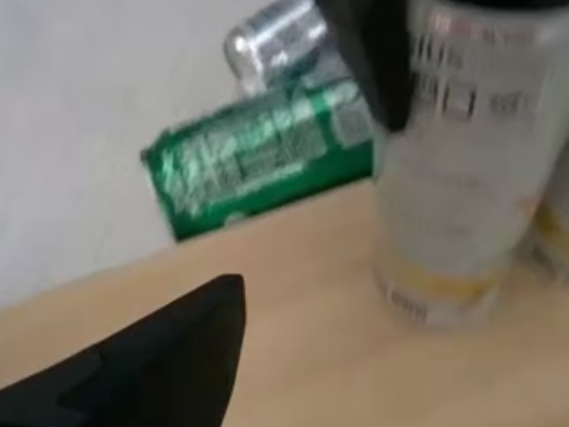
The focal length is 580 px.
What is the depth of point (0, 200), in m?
0.329
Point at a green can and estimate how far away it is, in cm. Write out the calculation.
Location: (271, 152)
Opposite edges: (243, 102), (279, 205)
Apparent size = √((279 - 243)² + (205 - 102)²) = 109 px
True size ≈ 5.3 cm
Distance from the camera = focal length × true size / apparent size = 580 × 5.3 / 109 = 28.2 cm
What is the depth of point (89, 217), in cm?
32.4
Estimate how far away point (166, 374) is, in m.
0.074
